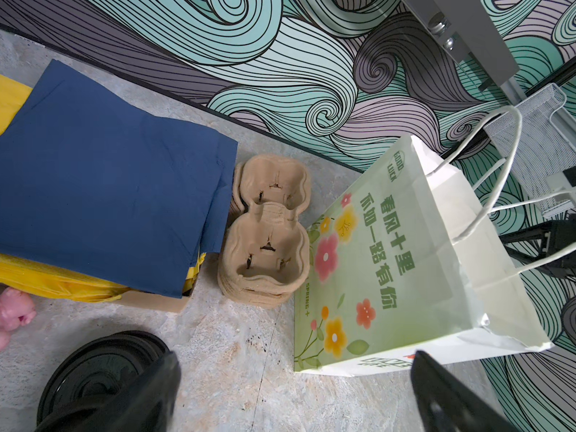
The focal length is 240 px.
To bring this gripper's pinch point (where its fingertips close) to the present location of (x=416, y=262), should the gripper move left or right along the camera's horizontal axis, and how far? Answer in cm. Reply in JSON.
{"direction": "right", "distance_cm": 11.8}

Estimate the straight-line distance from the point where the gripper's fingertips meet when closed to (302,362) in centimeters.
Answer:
27.8

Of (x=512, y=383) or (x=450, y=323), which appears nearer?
(x=450, y=323)

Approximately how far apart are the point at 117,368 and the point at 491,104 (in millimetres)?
976

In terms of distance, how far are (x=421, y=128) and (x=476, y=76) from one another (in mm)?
163

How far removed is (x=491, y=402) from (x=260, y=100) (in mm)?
864

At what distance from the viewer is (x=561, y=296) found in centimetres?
56.7

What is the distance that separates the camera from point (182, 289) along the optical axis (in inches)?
11.01

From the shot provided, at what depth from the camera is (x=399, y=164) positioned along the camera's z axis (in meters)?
0.28

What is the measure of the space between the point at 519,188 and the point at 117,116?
93.4 centimetres

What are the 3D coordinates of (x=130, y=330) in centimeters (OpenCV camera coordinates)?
(-17.3, 11.8, 27.0)

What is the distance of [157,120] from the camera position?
355 millimetres

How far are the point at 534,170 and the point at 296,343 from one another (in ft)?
2.28

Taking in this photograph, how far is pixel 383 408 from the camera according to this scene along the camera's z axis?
0.39 meters

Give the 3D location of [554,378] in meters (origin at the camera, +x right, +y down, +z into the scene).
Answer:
(0.647, 0.368, 0.555)

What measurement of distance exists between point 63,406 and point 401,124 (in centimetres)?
81.1

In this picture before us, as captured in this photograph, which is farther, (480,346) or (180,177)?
(180,177)

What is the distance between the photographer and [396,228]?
0.824ft

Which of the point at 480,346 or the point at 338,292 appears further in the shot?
the point at 338,292

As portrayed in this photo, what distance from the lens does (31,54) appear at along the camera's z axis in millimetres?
370

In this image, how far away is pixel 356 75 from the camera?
562 millimetres

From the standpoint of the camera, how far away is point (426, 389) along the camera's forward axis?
0.08 m

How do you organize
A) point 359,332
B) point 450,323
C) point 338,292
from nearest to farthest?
1. point 450,323
2. point 359,332
3. point 338,292

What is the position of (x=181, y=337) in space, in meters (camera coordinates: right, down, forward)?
(-0.127, 0.137, 0.293)

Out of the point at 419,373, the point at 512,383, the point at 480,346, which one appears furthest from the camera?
the point at 512,383

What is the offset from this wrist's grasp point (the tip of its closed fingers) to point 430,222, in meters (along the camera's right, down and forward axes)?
(0.128, -0.047, 0.125)

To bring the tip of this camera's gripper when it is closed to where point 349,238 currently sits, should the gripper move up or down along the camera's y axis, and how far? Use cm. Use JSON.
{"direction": "up", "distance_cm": 2.5}
